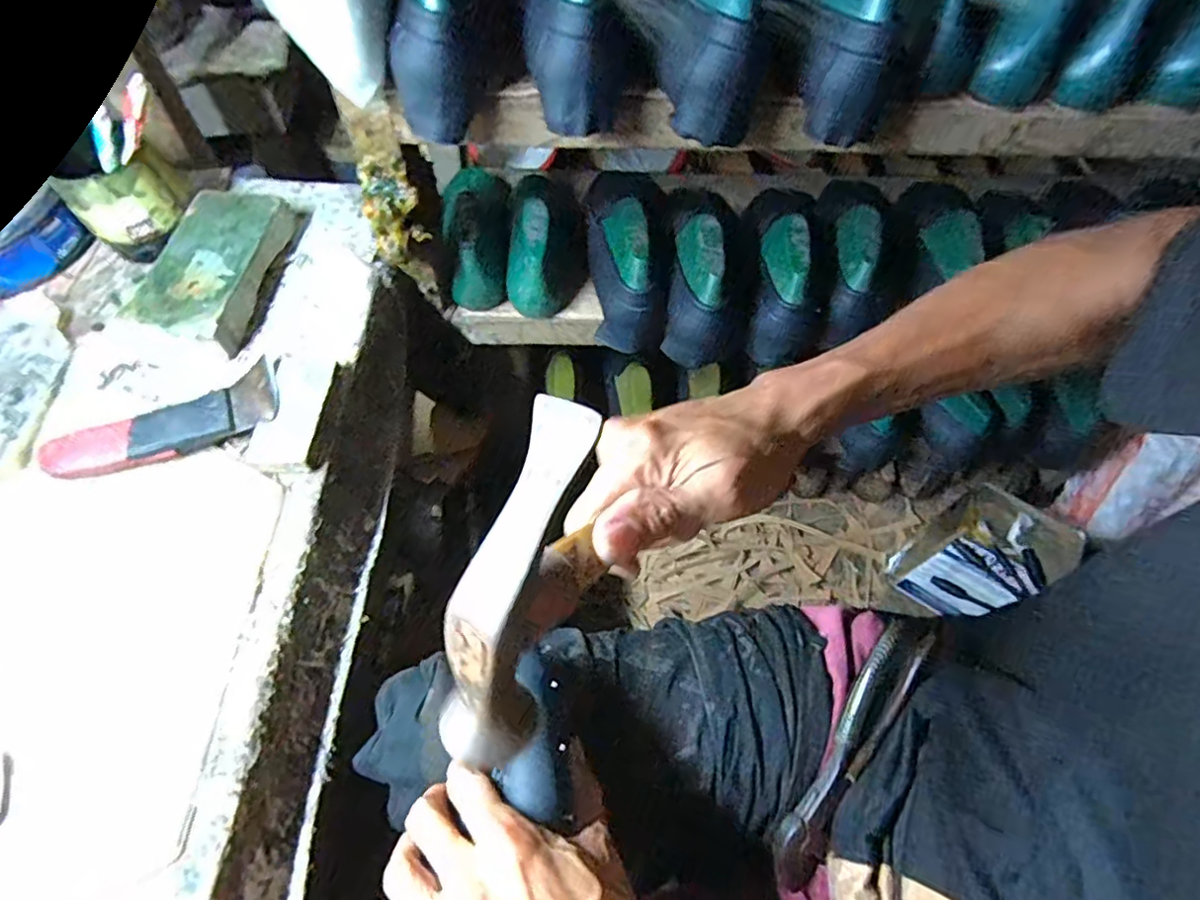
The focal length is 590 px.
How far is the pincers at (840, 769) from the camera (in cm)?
40.7
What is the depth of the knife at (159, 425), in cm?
49.1
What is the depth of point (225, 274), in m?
0.551
